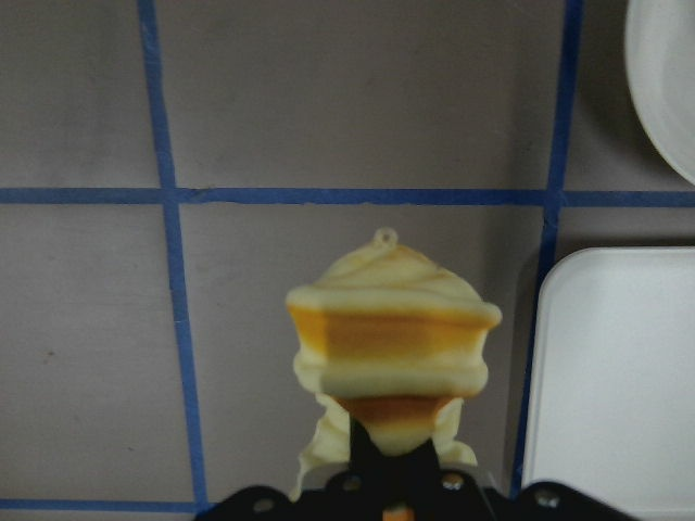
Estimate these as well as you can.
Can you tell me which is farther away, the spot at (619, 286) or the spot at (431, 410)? The spot at (619, 286).
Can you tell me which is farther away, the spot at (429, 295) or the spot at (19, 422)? The spot at (19, 422).
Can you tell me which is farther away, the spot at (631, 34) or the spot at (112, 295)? The spot at (112, 295).
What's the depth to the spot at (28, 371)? About 13.9 inches.
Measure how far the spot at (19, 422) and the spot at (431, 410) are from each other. About 14.1 inches.
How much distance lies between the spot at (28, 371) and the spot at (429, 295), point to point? About 13.1 inches.
